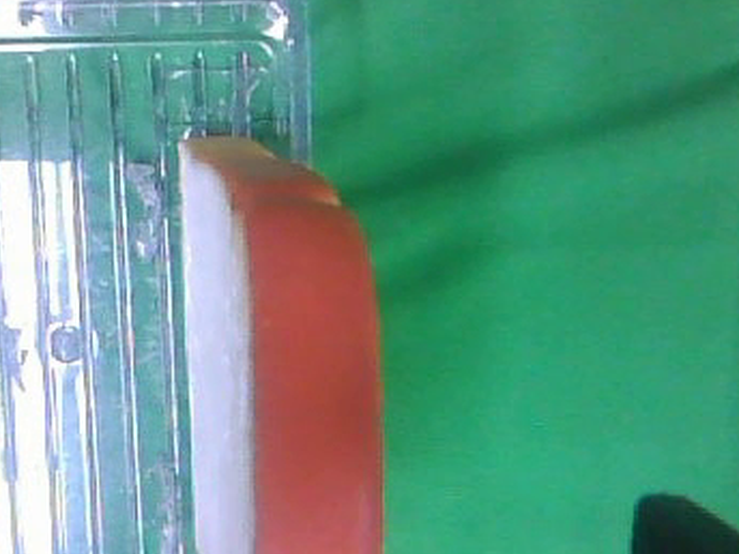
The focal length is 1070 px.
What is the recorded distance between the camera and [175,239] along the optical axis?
283mm

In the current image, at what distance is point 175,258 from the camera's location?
284 mm

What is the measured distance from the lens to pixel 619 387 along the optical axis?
0.29 m

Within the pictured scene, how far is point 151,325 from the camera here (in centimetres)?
28.5

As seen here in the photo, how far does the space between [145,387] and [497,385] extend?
3.76 inches

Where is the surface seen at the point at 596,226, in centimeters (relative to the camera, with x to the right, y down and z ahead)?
(5.9, -1.3, 28.9)

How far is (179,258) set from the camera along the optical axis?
11.17 inches

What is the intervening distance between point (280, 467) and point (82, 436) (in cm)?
15.0

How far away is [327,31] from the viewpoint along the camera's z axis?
279 millimetres

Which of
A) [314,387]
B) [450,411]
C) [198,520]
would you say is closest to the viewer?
[314,387]

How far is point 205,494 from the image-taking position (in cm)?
24.5

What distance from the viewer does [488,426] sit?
294 millimetres

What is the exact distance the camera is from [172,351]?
0.29 metres

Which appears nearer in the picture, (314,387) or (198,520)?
(314,387)

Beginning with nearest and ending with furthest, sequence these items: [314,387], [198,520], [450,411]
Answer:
[314,387] → [198,520] → [450,411]

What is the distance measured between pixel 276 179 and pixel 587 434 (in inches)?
5.91

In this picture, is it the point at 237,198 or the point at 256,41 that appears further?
the point at 256,41

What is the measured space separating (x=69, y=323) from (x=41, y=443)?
0.03 m

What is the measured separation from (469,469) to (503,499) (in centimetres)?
1.3

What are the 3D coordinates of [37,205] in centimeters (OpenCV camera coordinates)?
(-8.8, -1.9, 28.0)

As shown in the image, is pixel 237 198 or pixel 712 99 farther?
pixel 712 99

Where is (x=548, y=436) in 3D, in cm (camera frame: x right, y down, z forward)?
(4.9, 4.4, 29.5)

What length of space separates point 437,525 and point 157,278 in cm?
10.2
